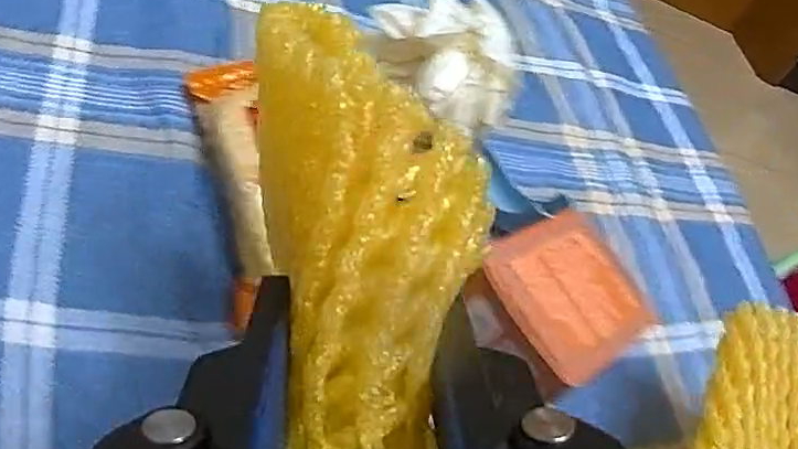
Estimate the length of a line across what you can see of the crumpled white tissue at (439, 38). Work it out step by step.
Real size ≈ 4.6 cm
Opposite edges: (399, 2), (510, 101)
Size in the image = √((510 − 399)² + (101 − 2)²) = 149 px
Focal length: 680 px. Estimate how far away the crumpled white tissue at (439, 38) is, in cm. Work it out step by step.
Depth = focal length × real size / size in the image = 680 × 4.6 / 149 = 21.0 cm
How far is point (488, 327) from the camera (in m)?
0.170
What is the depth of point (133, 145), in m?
0.204
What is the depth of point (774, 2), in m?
2.077
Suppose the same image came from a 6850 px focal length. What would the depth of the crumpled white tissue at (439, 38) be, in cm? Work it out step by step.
Depth = focal length × real size / size in the image = 6850 × 4.6 / 149 = 211.5 cm
